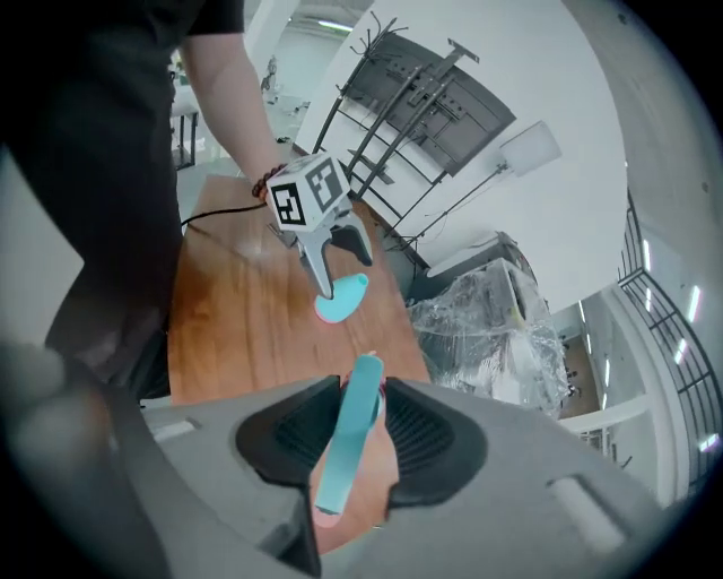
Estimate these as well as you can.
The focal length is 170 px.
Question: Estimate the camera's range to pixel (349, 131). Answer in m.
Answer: 1.228

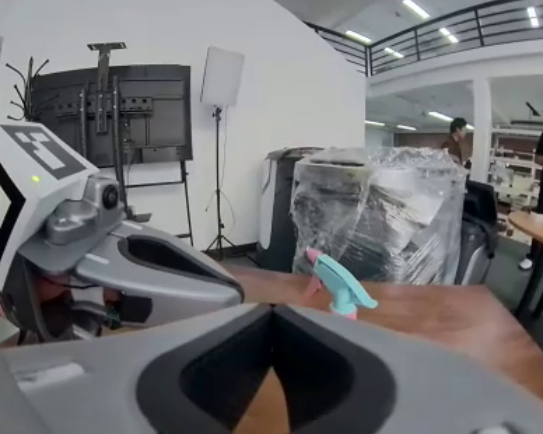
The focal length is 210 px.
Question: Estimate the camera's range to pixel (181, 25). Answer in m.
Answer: 1.129

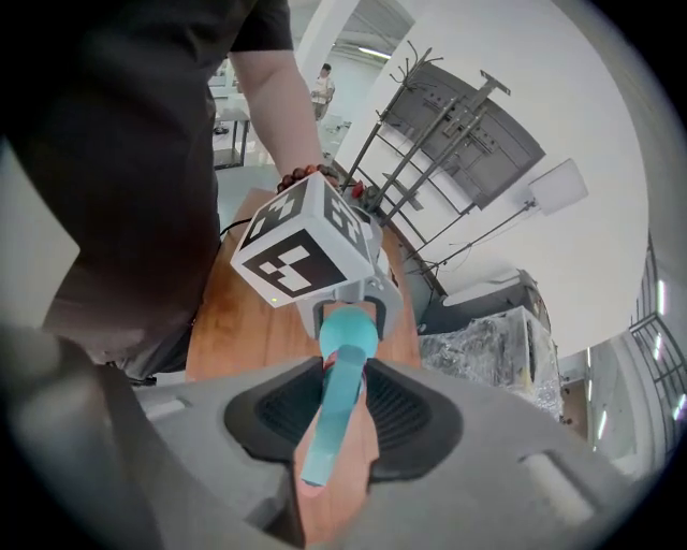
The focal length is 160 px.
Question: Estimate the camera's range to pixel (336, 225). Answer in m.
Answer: 0.086

